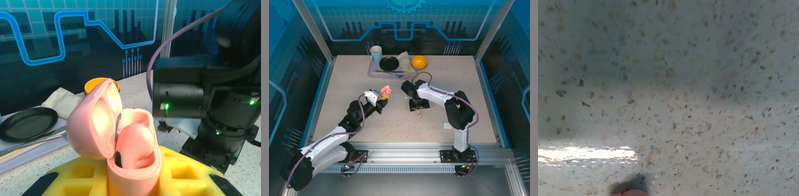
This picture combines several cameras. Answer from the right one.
Question: Estimate the distance that separates the speckled table at pixel (727, 94) and the spot at (625, 28). Reply in plain English.
Answer: Straight line: 6.0 cm.

Question: depth from camera for the spot at (570, 96)
Reply in plain English.
Answer: Around 11.1 cm.

Question: How far does the camera sit from the speckled table at pixel (727, 94)? Reply in plain English.
Answer: Approximately 13.3 cm.

Question: How far are the spot at (647, 146) and the spot at (574, 42) from each other? Reply in plain English.
Answer: That's roughly 6.0 cm.

Question: Estimate depth: the spot at (625, 28). Reply in plain English.
Answer: I'd say 11.0 cm.

Question: Depth reading at the spot at (731, 179)? Reply in plain English.
Answer: Its depth is about 15.0 cm.

